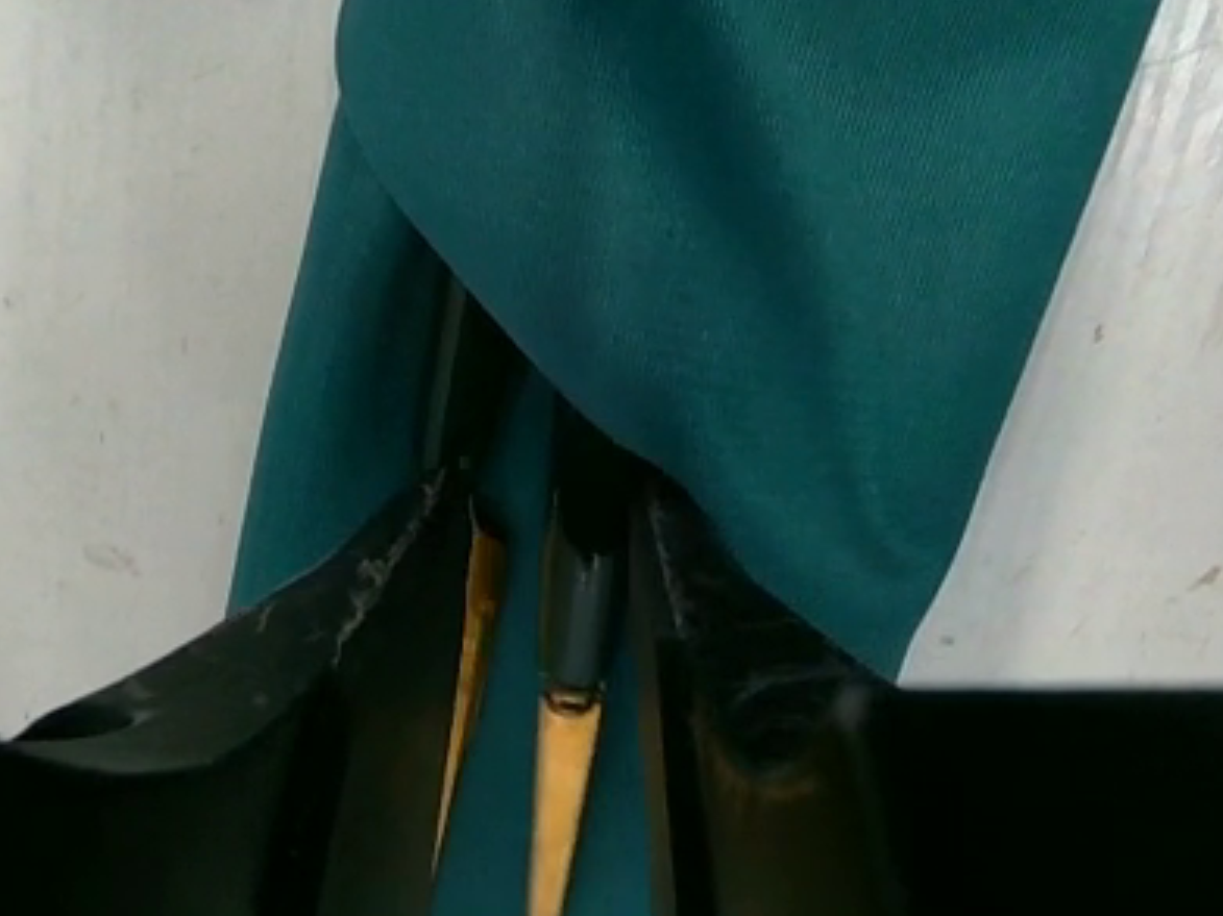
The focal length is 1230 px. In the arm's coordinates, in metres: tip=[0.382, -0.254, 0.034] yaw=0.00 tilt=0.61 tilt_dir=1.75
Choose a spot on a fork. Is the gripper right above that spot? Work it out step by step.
Fork: at (542, 858)
Where the gripper would land: (549, 496)
Gap right in the image ≈ -0.002 m
Gap up in the image ≈ -0.055 m
Image right, in the arm's axes = (cos(yaw), sin(yaw)) = (cos(0.00), sin(0.00)) = (1.000, 0.000)
Image up, in the arm's axes = (-sin(yaw), cos(yaw)) = (0.000, 1.000)
Move = gap right · image right + gap up · image up = -0.002 · (1.000, 0.000) + (-0.055) · (0.000, 1.000) = (-0.002, -0.055) m
Goal = tip + move = (0.382, -0.254) + (-0.002, -0.055) = (0.380, -0.309) m
Length of the move = √((-0.002)² + (-0.055)²) = 0.055 m
Lined up (within 0.02 m)? 0.055 ≥ 0.02, so no
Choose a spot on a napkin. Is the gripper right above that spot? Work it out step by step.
Napkin: at (771, 139)
Where the gripper would land: (549, 496)
Gap right in the image ≈ 0.025 m
Gap up in the image ≈ 0.045 m
Image right, in the arm's axes = (cos(yaw), sin(yaw)) = (cos(0.00), sin(0.00)) = (1.000, 0.000)
Image up, in the arm's axes = (-sin(yaw), cos(yaw)) = (0.000, 1.000)
Move = gap right · image right + gap up · image up = 0.025 · (1.000, 0.000) + 0.045 · (0.000, 1.000) = (0.025, 0.045) m
Goal = tip + move = (0.382, -0.254) + (0.025, 0.045) = (0.407, -0.209) m
Length of the move = √(0.025² + 0.045²) = 0.051 m
Lined up (within 0.02 m)? 0.051 ≥ 0.02, so no
